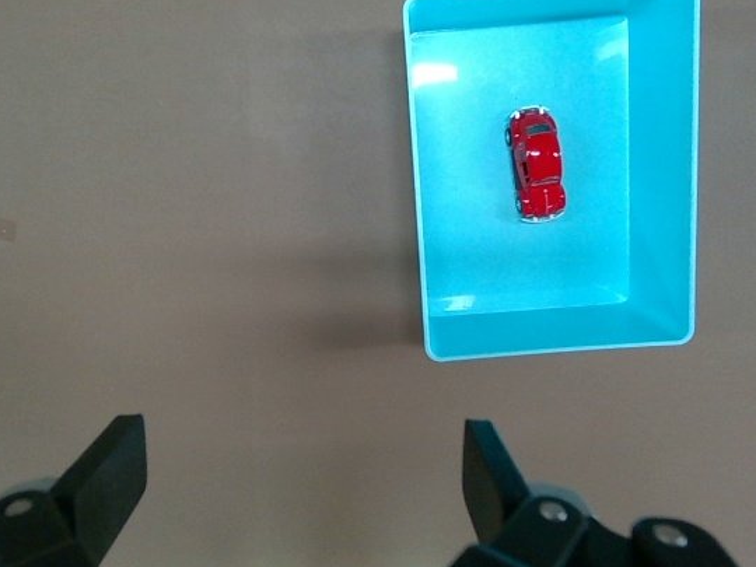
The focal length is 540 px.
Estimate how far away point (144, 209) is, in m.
0.58
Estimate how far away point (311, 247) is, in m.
0.58
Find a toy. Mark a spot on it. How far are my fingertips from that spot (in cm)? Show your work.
Where the fingertips would meet: pixel (309, 433), depth ≈ 16.4 cm
Toy: pixel (532, 139), depth ≈ 51.8 cm
Ahead = object depth - fingertip depth = 51.8 - 16.4 = 35.4 cm
Right of the fingertips ≈ 19.1 cm
Down from the fingertips ≈ -15.3 cm
Distance = √(ahead² + right² + down²) = √(35.4² + 19.1² + (-15.3)²) = 43.0 cm
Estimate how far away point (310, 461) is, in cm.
61.7
